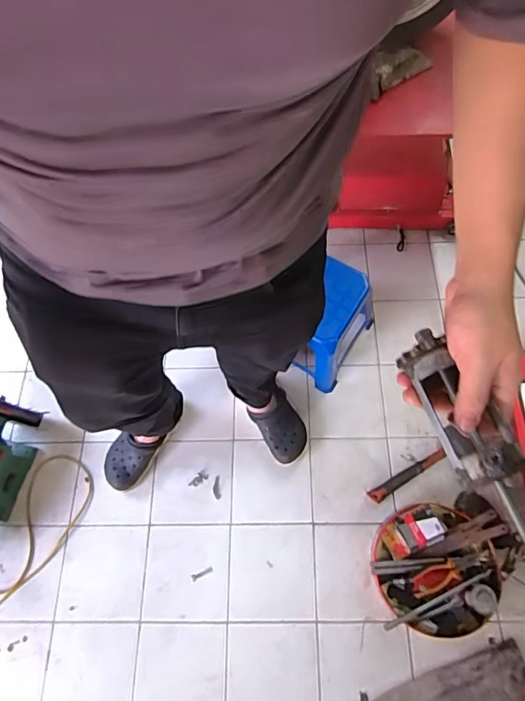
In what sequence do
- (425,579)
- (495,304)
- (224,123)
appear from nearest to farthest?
(224,123) < (495,304) < (425,579)

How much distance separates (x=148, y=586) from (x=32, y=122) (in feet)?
3.650

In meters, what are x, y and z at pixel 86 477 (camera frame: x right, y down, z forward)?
(-0.443, 0.314, 1.192)

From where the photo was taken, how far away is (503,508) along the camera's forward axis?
3.501ft

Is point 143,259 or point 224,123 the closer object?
point 224,123

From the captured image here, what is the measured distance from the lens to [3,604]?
110.2cm

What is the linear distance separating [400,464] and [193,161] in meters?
1.056

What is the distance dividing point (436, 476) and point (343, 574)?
1.051 feet

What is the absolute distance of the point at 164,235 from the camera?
1.011 feet

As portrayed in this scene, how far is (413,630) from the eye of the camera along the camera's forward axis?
1.040 metres

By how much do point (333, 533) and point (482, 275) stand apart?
0.942 m

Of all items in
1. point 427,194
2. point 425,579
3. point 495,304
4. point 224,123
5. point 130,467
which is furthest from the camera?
point 427,194

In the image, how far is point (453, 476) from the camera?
113.6 centimetres

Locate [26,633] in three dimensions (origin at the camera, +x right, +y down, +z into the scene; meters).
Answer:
(-0.523, 0.624, 1.083)

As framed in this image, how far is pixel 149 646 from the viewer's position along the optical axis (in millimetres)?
1067

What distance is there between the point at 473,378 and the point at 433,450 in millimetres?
907

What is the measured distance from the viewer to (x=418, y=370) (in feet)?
1.160

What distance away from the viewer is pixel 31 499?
117.8 centimetres

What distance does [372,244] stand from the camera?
4.554ft

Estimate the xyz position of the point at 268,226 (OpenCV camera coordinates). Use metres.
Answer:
(0.005, -0.095, 0.346)

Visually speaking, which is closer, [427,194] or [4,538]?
[4,538]

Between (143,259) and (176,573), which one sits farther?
(176,573)

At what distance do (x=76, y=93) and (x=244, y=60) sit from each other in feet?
0.243
